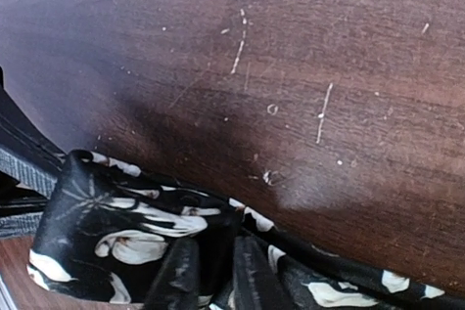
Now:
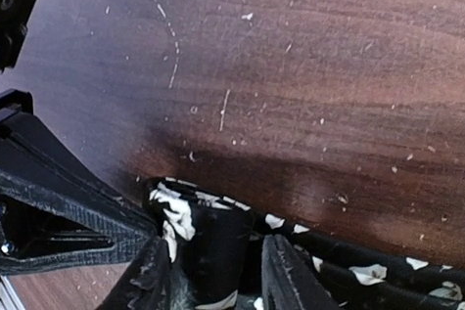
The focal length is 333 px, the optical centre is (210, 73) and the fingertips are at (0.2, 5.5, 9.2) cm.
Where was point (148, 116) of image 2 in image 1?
[196, 113]
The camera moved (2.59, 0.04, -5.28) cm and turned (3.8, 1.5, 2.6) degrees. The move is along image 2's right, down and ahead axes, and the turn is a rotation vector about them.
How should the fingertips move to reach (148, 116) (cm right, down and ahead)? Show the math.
Same point in image 1: (196, 113)
Lens distortion: small
With the camera's turn undone = (196, 113) rotated by (-3.8, -1.5, -2.6) degrees = (189, 136)
Disparity in x = 189 - 148 = 41 px
Pixels from centre = 189 - 210 = -21 px
Depth = (focal length * move right - pixels from centre * move ahead) / disparity = (333 * 2.59 - (-21) * (-5.28)) / 41 = (862.47 - 110.88) / 41 = 751.59 / 41 = 18.3 cm
Right of the camera = (x - centre x) * depth / focal length = (148 - 210) * 18.3 / 333 = -3.4 cm
Down from the camera = (y - centre y) * depth / focal length = (116 - 73) * 18.3 / 333 = 2.4 cm
From the fingertips = (right, down, depth) - fingertips = (-3.4, 2.4, 18.3) - (0.2, 5.5, 9.2) = (-3.6, -3.1, 9.1) cm
Between the fingers? no
